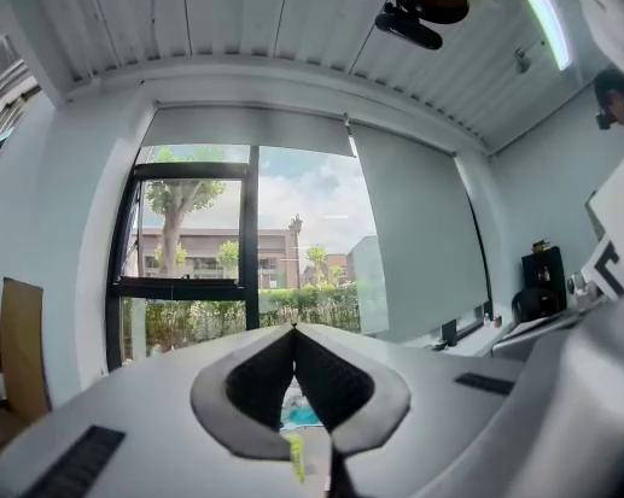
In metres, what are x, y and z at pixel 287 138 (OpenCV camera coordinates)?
(-0.169, -0.846, 1.233)

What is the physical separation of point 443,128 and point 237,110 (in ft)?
7.545

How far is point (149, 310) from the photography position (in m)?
0.888

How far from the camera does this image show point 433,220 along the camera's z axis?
151.8cm

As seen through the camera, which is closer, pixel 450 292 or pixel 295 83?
pixel 295 83

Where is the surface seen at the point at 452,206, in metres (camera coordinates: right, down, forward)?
(1.488, -0.415, 1.683)

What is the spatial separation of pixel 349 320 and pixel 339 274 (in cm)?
30.4

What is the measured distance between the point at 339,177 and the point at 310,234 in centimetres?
51.7

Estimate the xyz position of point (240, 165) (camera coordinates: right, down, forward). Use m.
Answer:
(-0.491, -0.584, 1.132)

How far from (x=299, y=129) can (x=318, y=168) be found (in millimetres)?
382

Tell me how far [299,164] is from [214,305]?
3.712ft

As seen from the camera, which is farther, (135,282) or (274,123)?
(274,123)

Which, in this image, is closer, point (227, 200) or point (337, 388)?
point (337, 388)

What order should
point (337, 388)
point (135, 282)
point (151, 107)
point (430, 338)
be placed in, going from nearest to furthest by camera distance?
1. point (337, 388)
2. point (135, 282)
3. point (151, 107)
4. point (430, 338)

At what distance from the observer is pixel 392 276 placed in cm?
122.7

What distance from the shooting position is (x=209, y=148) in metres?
1.102

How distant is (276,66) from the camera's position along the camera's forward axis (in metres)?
1.026

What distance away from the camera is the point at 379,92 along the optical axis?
4.367ft

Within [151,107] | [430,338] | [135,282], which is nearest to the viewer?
[135,282]

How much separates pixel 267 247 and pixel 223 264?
289mm

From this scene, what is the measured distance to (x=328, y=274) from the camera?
1160mm

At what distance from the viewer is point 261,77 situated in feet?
3.499

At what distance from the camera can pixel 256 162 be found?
1.149 meters
